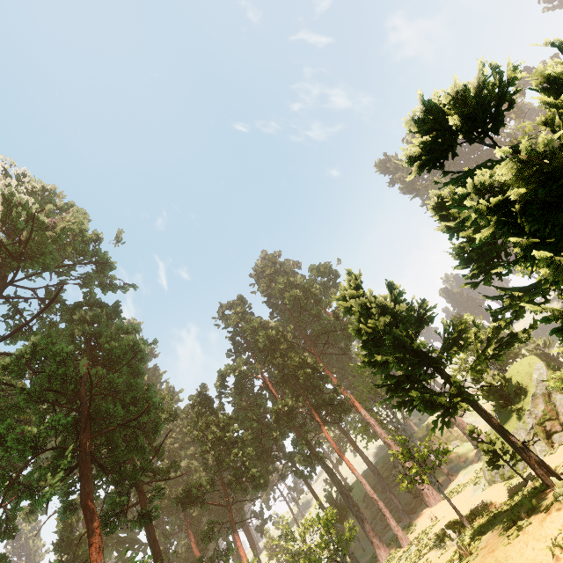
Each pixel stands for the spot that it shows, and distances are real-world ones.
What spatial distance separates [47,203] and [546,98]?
143 ft

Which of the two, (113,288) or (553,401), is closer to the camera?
(553,401)

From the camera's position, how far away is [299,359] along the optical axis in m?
33.1

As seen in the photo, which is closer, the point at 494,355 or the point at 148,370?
the point at 494,355

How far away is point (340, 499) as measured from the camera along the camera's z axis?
1467 inches

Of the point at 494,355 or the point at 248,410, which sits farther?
the point at 248,410

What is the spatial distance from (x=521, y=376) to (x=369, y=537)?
19120 millimetres

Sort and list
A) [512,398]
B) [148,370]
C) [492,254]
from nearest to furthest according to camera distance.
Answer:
[492,254] → [512,398] → [148,370]

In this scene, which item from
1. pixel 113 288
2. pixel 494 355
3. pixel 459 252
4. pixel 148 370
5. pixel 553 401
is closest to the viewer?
pixel 459 252

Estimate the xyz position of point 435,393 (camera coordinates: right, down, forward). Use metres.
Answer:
(6.90, 5.04, 12.65)

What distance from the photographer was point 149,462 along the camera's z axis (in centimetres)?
2331

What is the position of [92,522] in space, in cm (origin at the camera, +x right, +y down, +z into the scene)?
(-929, 1185, 1386)

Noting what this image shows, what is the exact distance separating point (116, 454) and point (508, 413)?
96.7 ft

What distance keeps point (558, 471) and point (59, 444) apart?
28.9 metres

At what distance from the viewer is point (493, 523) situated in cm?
1102

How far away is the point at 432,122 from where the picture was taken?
3939 mm

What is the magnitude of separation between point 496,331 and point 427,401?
12.8 feet

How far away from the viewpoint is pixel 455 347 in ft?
41.3

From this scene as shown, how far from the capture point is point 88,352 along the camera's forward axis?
24234mm

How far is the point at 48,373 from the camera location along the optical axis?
694 inches

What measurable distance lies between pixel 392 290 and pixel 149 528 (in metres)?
23.5

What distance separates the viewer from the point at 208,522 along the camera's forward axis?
25.8m

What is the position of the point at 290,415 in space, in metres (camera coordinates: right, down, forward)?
(1.02, 14.80, 31.05)
